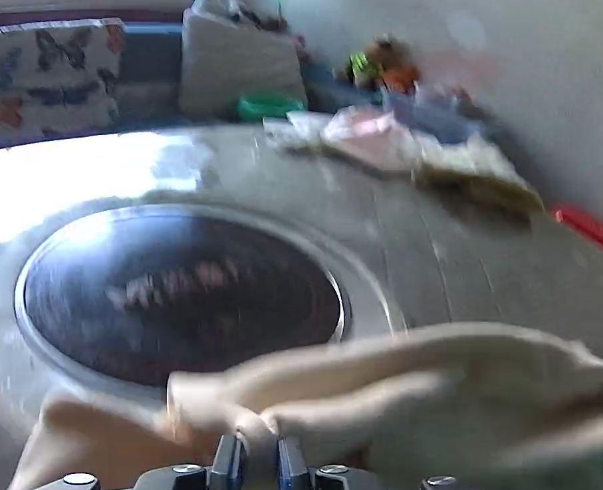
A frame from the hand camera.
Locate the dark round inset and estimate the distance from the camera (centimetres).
(183, 300), 34 centimeters
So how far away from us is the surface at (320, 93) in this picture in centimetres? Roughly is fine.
224
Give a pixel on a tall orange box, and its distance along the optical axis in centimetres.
No tall orange box in view
